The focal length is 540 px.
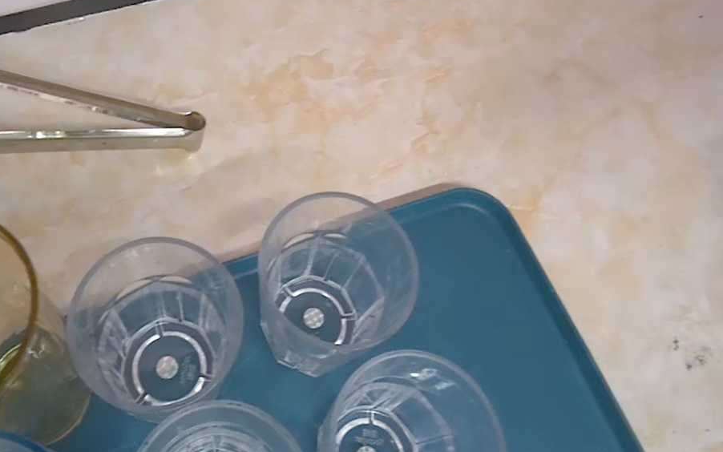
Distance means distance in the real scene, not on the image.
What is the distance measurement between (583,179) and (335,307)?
233 millimetres

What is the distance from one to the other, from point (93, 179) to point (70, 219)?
32 millimetres

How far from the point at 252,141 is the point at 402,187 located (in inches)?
4.66

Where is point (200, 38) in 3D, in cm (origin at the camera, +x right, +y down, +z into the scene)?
(-13.4, -14.4, 43.6)

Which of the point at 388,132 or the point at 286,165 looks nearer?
the point at 286,165

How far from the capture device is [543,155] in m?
0.47

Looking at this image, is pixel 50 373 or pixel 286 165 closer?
pixel 50 373

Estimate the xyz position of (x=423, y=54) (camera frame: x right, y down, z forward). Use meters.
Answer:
(0.047, -0.135, 0.488)

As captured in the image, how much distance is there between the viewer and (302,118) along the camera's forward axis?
0.43 metres

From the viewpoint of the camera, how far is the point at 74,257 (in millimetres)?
333

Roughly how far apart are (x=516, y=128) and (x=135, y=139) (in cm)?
30.3

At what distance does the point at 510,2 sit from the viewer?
54.1cm

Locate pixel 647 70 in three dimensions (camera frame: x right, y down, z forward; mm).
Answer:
(242, -124, 544)

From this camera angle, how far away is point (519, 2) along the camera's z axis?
0.54 meters

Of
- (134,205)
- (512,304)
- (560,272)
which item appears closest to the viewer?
(134,205)

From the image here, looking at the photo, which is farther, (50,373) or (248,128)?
(248,128)

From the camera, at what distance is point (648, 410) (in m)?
0.40

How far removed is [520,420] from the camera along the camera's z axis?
1.199 ft

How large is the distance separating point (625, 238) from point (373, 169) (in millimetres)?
197

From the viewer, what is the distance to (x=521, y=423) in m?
0.36

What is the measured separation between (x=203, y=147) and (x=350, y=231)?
148 millimetres

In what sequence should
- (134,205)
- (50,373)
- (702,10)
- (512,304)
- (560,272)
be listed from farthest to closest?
(702,10) > (560,272) > (512,304) > (134,205) > (50,373)

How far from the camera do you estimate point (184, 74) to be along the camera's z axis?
1.369ft
